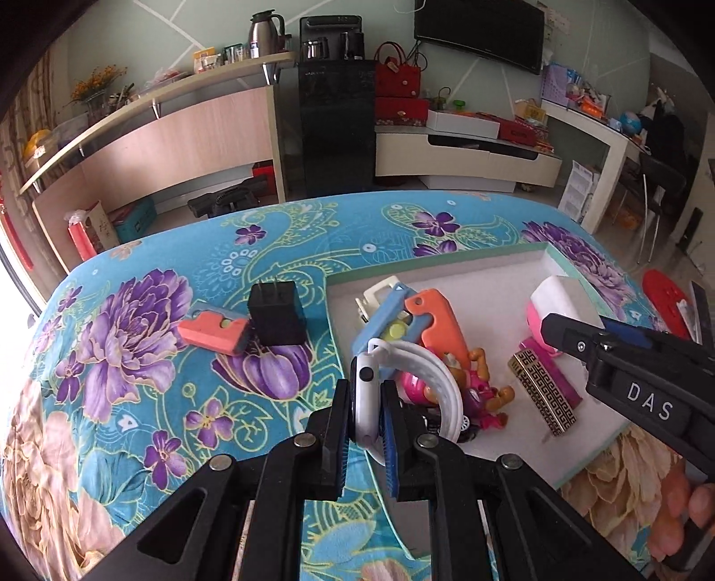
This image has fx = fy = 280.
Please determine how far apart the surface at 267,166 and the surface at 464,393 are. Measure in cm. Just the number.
142.8
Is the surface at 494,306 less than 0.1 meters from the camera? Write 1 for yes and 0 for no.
0
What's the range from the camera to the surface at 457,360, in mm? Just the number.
186
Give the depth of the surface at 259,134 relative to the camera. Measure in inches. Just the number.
41.1
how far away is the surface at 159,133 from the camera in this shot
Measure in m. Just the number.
0.840
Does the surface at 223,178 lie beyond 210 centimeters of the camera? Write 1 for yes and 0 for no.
0
